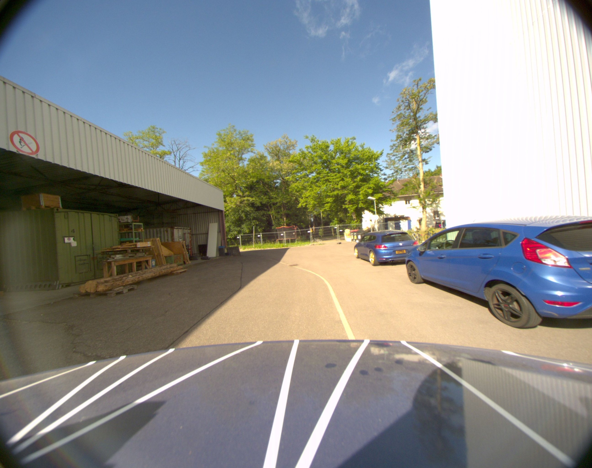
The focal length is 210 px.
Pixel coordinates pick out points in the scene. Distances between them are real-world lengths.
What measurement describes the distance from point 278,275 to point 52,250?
8056 millimetres

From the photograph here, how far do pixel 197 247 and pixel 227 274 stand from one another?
1064cm

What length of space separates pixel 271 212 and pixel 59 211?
3418 cm

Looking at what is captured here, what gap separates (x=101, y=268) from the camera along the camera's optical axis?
785cm

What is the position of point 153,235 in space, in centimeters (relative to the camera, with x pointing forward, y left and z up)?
(1553, 1070, 7)

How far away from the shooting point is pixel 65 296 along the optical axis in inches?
268

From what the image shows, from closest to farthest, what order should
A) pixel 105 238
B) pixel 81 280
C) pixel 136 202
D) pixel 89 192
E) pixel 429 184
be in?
pixel 81 280
pixel 105 238
pixel 89 192
pixel 136 202
pixel 429 184

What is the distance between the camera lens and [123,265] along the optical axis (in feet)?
27.5

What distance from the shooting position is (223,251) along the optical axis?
17.1 meters

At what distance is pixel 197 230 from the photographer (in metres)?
18.1

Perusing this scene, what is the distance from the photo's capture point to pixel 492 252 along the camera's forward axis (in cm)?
351

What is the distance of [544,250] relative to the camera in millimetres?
2516

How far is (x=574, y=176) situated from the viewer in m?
5.56

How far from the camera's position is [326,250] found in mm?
17352

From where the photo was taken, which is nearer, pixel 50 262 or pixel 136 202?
pixel 50 262

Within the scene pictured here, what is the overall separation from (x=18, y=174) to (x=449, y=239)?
16518 millimetres

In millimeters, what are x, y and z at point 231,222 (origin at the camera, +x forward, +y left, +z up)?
(29272, 9257, 1879)

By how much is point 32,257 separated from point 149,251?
11.1 ft

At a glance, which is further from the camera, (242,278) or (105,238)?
(105,238)

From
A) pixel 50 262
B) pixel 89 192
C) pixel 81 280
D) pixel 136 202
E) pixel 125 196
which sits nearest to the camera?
pixel 50 262

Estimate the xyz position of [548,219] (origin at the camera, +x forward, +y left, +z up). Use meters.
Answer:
(6.23, -7.54, 0.49)

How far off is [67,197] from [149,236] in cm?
490

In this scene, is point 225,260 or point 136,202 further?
point 136,202
